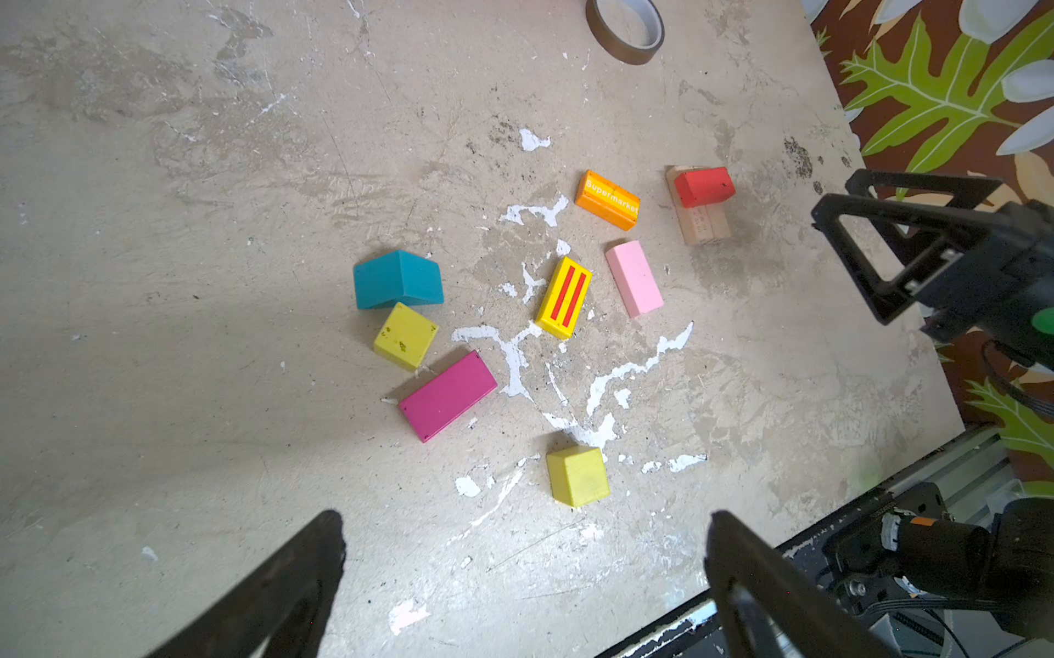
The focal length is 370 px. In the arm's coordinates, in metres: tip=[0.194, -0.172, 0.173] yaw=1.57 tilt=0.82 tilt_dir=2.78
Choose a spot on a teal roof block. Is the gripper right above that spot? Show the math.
Teal roof block: at (397, 278)
Where the gripper would land: (431, 480)
Offset right in the picture: about -0.032 m
Offset up in the picture: about 0.117 m
Picture right, in the arm's axes = (cos(yaw), sin(yaw)) = (cos(1.57), sin(1.57)) = (0.001, 1.000)
Picture up, in the arm's axes = (-sin(yaw), cos(yaw)) = (-1.000, 0.001)
Move = offset right * picture right + offset up * picture up = -0.032 * (0.001, 1.000) + 0.117 * (-1.000, 0.001) = (-0.117, -0.032) m
Target = tip + move = (0.194, -0.172) + (-0.117, -0.032) = (0.077, -0.204) m
Distance to move = sqrt((-0.117)^2 + (-0.032)^2) = 0.121 m
Lined up (within 0.02 m)? 0.121 >= 0.02, so no
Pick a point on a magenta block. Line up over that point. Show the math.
Magenta block: at (448, 395)
Where the gripper would land: (431, 480)
Offset right in the picture: about 0.006 m
Offset up in the picture: about 0.050 m
Picture right, in the arm's axes = (cos(yaw), sin(yaw)) = (cos(1.57), sin(1.57)) = (0.001, 1.000)
Picture up, in the arm's axes = (-sin(yaw), cos(yaw)) = (-1.000, 0.001)
Move = offset right * picture right + offset up * picture up = 0.006 * (0.001, 1.000) + 0.050 * (-1.000, 0.001) = (-0.050, 0.006) m
Target = tip + move = (0.194, -0.172) + (-0.050, 0.006) = (0.144, -0.166) m
Distance to move = sqrt((-0.050)^2 + 0.006^2) = 0.050 m
Lined up already (within 0.02 m)? 0.050 >= 0.02, so no
